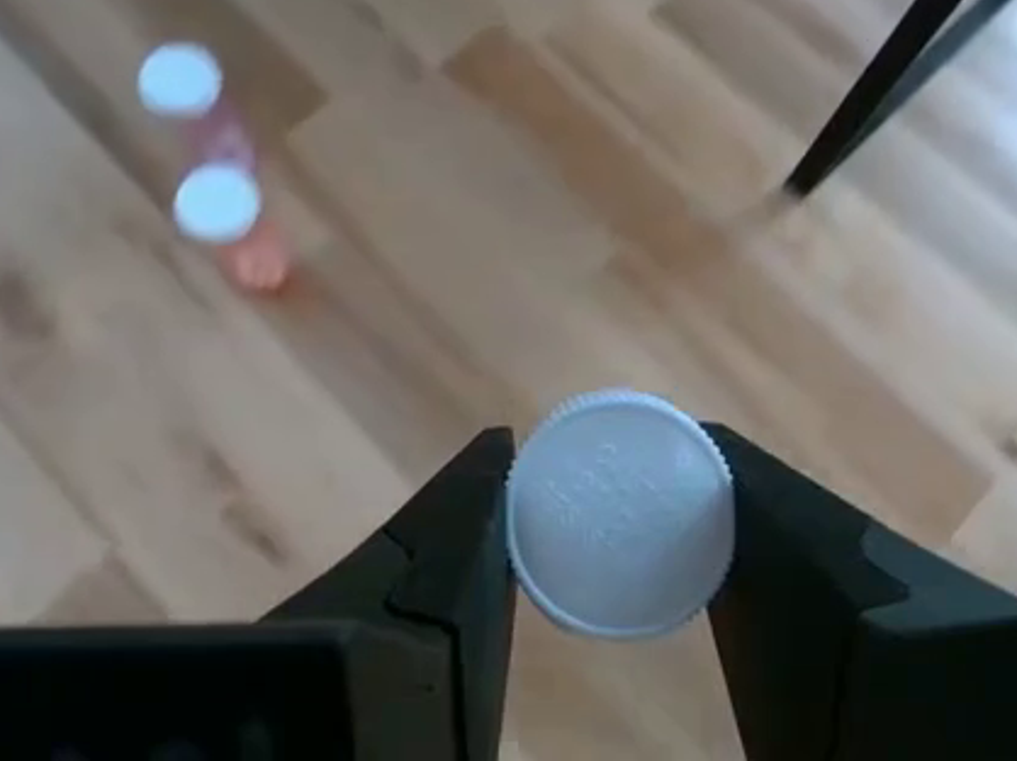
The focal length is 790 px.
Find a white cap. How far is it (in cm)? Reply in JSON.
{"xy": [621, 511], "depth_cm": 8.5}
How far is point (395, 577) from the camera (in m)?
0.065
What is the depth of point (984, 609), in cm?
5.9
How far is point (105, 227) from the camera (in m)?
0.323
